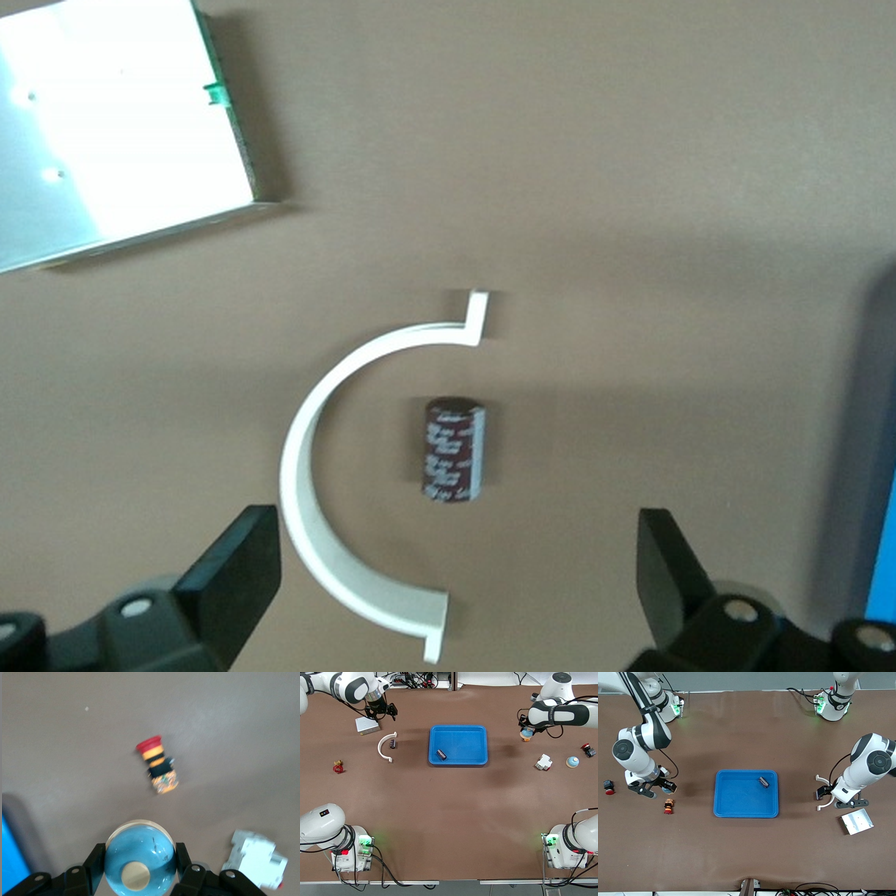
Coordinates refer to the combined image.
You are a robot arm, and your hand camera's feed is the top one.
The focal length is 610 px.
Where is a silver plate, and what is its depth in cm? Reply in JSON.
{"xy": [101, 126], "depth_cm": 25.9}
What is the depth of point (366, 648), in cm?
34.6
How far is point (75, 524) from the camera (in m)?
0.330
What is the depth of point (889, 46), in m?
0.297
